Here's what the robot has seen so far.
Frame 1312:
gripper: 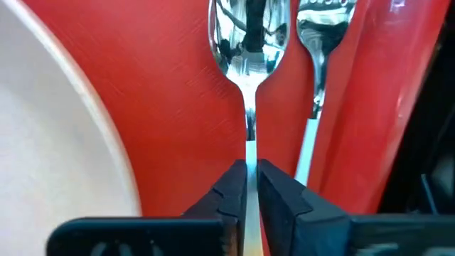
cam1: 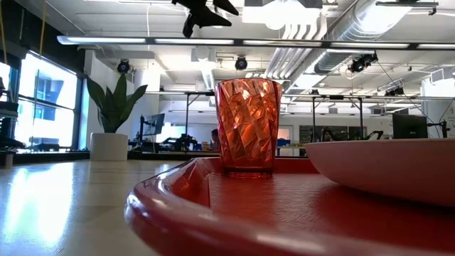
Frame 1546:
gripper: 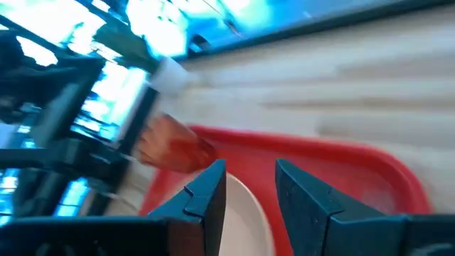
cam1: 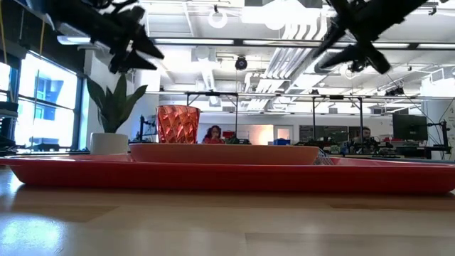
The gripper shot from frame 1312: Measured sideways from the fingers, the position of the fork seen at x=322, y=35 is 28 mm to the right.
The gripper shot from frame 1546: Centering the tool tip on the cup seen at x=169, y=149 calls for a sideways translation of 110 mm to the left.
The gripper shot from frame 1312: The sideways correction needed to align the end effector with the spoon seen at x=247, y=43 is 4 mm to the left.
